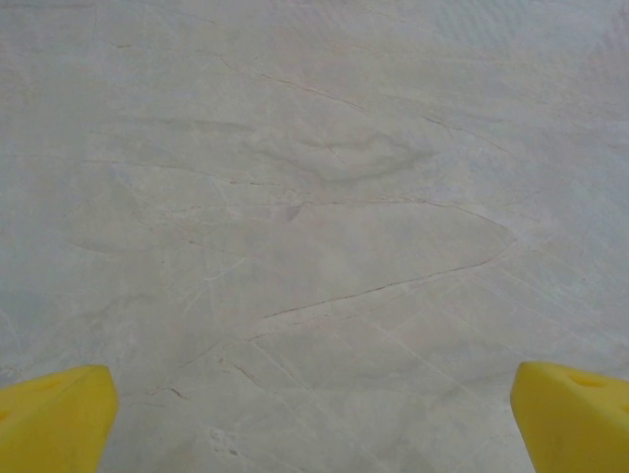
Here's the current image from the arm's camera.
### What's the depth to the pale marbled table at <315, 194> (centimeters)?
approx. 18.9 centimeters

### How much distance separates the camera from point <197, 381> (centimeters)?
approx. 13.6 centimeters

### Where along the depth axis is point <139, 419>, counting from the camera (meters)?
approx. 0.128 meters

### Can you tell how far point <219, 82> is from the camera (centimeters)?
approx. 23.7 centimeters

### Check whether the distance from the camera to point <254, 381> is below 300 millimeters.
yes

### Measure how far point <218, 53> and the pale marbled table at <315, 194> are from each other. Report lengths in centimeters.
approx. 13.5 centimeters

